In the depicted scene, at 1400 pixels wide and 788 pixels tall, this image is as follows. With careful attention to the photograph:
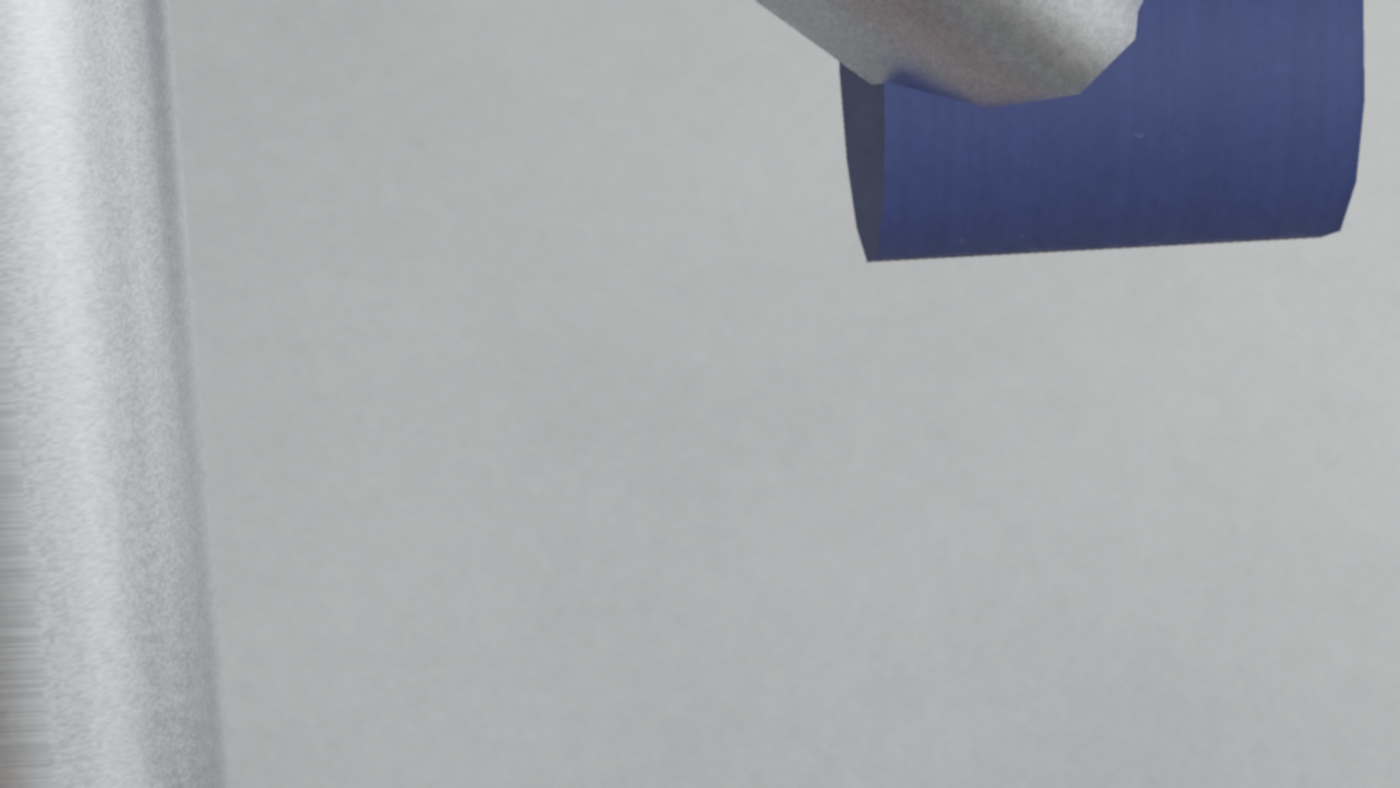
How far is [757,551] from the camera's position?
2.668ft

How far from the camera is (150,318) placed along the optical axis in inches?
18.49

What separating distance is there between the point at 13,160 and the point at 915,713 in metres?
0.36

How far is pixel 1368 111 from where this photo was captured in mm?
892

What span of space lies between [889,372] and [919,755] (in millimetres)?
93

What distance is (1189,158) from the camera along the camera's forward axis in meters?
0.57

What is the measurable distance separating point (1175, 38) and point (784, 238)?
0.30 m

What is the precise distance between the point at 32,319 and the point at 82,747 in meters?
0.05

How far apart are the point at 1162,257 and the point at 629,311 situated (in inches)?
4.28

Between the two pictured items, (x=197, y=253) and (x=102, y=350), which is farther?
(x=197, y=253)

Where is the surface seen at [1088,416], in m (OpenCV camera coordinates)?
(0.076, 0.004, 0.836)

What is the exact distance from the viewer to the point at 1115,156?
573mm

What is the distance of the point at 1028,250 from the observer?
1.948 ft

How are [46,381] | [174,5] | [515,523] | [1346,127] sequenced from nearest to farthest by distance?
[46,381], [1346,127], [515,523], [174,5]

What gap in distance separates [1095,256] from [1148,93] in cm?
29.7

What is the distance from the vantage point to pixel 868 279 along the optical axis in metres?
0.86

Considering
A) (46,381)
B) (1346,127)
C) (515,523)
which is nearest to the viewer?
(46,381)

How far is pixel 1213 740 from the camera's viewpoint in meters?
0.79

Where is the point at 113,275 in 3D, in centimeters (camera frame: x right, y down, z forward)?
(-6.4, -1.3, 46.3)

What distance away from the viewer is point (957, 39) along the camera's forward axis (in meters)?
0.55

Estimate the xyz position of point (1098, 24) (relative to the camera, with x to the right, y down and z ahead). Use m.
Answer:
(0.052, -0.049, 0.562)

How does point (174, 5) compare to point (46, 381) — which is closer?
point (46, 381)
